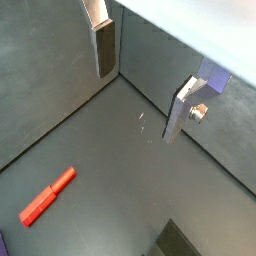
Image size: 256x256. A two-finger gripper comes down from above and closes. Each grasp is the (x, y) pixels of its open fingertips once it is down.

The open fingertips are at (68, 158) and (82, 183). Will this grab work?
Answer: No

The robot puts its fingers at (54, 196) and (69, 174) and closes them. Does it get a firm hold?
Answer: No

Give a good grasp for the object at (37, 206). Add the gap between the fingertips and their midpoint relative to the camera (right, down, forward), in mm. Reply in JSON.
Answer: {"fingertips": [[46, 185], [58, 206]], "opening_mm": 40, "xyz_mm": [-133, 91, 283]}

